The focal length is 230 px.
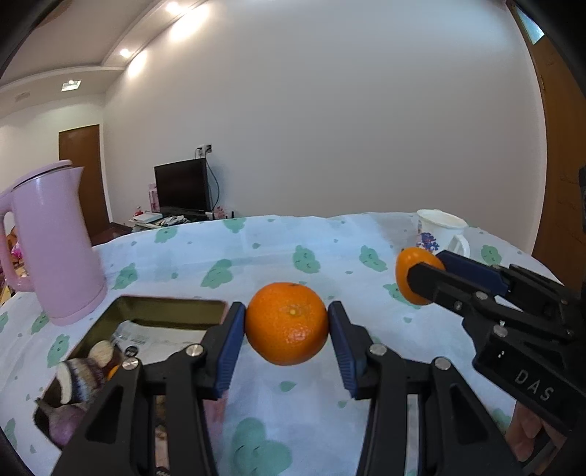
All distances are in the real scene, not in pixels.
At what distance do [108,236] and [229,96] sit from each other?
2966 mm

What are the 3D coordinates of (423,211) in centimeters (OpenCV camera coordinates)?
(24.9, -7.0, 35.2)

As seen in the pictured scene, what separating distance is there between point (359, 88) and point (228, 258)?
127.1 cm

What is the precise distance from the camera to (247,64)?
1.22 metres

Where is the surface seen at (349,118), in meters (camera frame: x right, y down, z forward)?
(0.370, -0.775, 1.115)

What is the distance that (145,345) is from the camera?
19.8 centimetres

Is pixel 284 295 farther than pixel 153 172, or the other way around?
pixel 153 172

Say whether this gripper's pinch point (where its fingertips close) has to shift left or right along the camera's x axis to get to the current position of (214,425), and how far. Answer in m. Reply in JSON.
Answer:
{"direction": "left", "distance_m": 0.055}

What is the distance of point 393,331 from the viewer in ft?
0.73

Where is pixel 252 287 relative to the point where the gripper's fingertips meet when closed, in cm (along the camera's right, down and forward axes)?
(-4.9, 1.8, 18.3)

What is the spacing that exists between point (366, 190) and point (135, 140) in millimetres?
2767

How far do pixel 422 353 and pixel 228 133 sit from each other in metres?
1.77

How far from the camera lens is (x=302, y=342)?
99 millimetres

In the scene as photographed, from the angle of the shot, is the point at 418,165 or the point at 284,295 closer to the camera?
the point at 284,295

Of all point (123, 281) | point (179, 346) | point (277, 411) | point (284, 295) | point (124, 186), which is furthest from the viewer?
point (124, 186)

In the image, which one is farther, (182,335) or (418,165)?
(418,165)

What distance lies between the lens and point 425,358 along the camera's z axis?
17.9 centimetres

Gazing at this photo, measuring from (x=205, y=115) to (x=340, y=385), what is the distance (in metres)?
2.00

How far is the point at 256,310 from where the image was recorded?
107 mm

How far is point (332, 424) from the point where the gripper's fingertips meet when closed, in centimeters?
10.4

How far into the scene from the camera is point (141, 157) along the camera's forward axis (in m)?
2.15

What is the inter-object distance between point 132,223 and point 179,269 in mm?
2241

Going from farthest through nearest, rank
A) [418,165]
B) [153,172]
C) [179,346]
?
[153,172], [418,165], [179,346]

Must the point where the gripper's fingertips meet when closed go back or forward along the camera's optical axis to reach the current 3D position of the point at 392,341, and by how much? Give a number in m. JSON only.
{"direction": "forward", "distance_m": 0.078}

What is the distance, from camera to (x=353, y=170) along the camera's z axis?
1231mm

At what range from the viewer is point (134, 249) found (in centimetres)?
34.3

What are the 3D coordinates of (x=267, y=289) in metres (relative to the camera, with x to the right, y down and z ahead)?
(-0.010, 0.021, 0.116)
